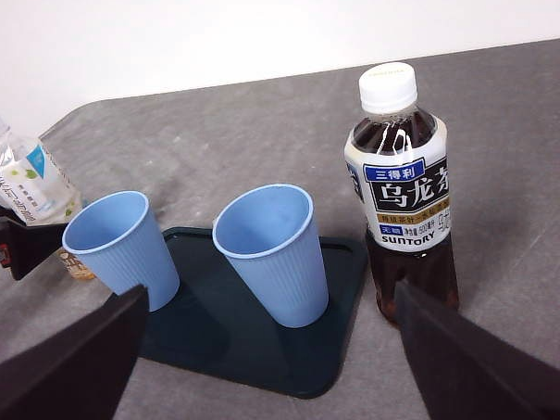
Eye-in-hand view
If someone wants the gripper to back off from the bottle at pixel 396,148, which way, left or right, should they move it in the camera's view?
Options: right | left
left
To close the gap between the bottle at pixel 396,148 and the cup at pixel 104,232 by moving only the cup at pixel 104,232, which way should the arm slide it in the image, right or left?
Options: right | left
right
If a fog effect that thickens with distance were added to this image, which of the cup at pixel 104,232 or the bottle at pixel 396,148 would stay more clearly visible?
Options: the cup | the bottle
the bottle
